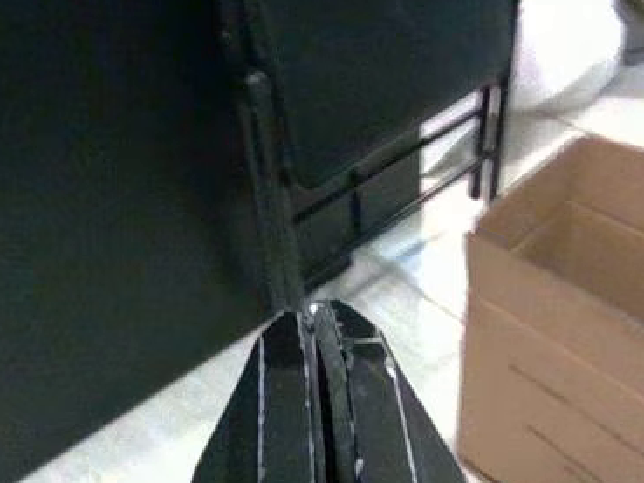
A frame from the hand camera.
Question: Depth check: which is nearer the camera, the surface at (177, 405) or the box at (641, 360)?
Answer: the box at (641, 360)

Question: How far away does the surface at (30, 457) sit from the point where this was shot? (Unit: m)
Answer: 0.914 m

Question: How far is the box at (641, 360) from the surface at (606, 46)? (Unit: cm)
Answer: 93.1 cm

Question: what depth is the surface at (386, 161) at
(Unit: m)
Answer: 1.010 m

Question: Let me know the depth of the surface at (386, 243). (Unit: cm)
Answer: 122.8 cm

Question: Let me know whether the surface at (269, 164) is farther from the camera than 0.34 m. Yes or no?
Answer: yes

